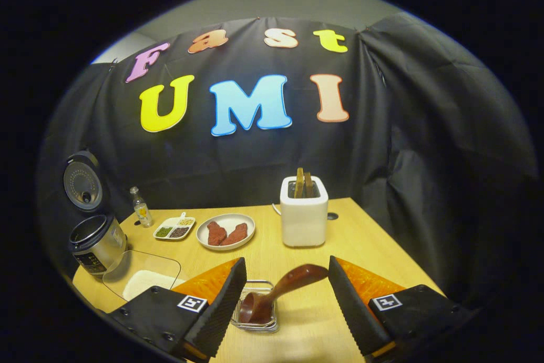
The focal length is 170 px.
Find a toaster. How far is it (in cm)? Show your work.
Location: (304, 215)
Opposite edges: (280, 211), (327, 211)
Apparent span = 327 - 280 = 47 px
Actual span ≈ 11.1 cm
Depth = focal length · actual span / apparent span = 170 · 11.1 / 47 = 40.1 cm
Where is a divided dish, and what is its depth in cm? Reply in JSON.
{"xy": [175, 229], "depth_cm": 51.8}
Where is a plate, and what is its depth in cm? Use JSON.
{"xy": [226, 231], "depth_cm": 51.4}
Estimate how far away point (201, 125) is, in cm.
64.0
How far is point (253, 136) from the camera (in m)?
0.69
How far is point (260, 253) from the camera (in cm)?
42.2
